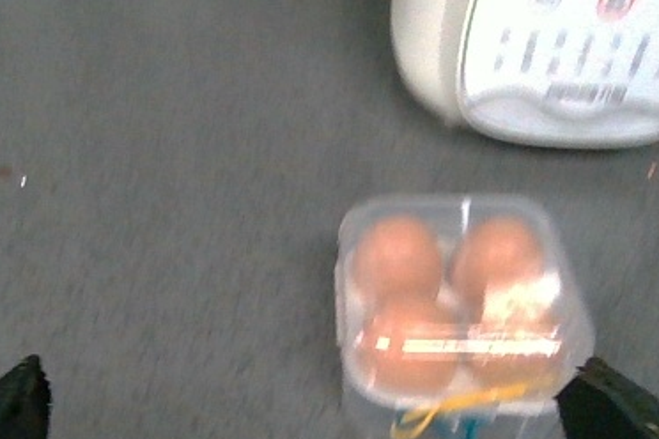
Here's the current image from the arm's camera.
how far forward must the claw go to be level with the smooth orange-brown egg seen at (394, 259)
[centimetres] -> The smooth orange-brown egg seen at (394, 259) is 18.9 cm ahead.
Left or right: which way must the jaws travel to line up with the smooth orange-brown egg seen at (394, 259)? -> I'd say right.
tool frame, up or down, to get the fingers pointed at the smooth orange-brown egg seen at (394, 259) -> To aim directly at the smooth orange-brown egg seen at (394, 259), the end effector must shift, in its own frame, down.
